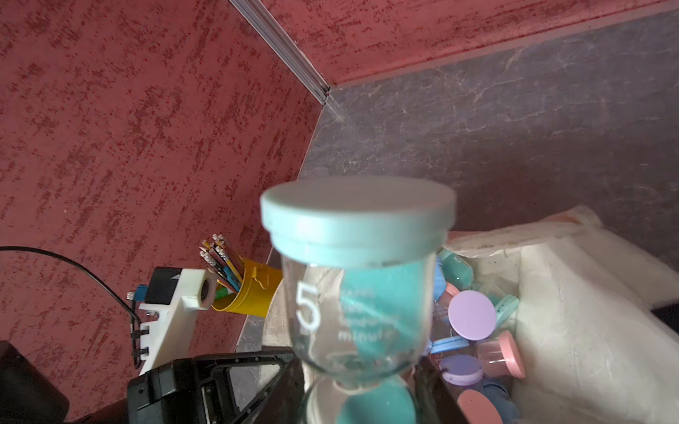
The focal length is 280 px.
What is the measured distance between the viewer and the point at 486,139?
428 millimetres

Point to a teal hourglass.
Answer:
[357, 276]

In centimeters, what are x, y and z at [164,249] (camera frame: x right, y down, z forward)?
(-32.6, 6.5, 53.5)

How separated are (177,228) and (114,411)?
379mm

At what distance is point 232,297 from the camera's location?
0.504 meters

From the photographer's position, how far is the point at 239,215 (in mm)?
645

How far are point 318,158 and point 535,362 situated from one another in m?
0.535

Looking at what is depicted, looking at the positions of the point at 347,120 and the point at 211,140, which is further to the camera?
the point at 347,120

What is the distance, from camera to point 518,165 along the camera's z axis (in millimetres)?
384

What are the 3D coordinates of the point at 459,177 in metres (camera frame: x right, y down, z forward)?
(0.192, -0.052, 0.433)

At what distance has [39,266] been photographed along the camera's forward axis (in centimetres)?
42.1

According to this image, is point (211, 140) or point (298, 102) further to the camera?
point (298, 102)

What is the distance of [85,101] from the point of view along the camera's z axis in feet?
1.461

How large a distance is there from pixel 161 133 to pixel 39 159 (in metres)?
0.161

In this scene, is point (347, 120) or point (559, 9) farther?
point (347, 120)

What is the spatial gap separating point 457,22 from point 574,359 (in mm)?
516

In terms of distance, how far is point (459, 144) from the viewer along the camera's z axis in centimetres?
45.4

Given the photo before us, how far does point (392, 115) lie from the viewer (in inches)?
22.59
